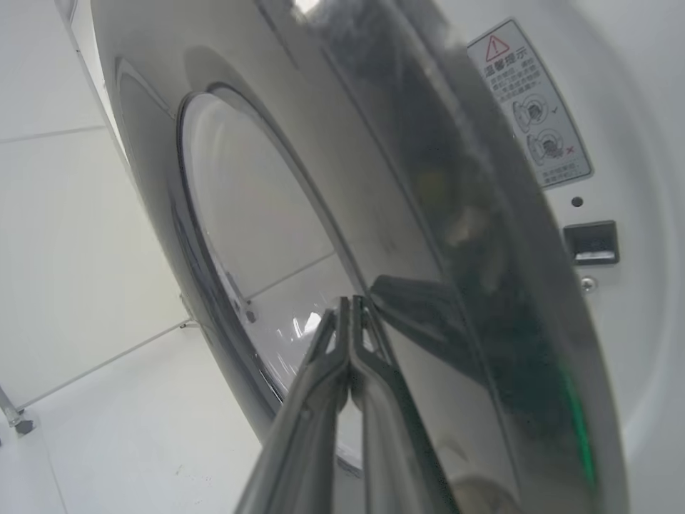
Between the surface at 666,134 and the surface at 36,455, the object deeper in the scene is the surface at 36,455.
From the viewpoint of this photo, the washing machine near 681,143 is 12 centimetres away.
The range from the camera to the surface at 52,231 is 169 centimetres.
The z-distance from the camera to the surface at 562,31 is 13 centimetres.
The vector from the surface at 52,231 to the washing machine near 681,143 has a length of 219 centimetres.
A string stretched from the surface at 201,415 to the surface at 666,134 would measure 129 centimetres.
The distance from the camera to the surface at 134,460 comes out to 101 centimetres.
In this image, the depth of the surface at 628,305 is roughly 16 centimetres.
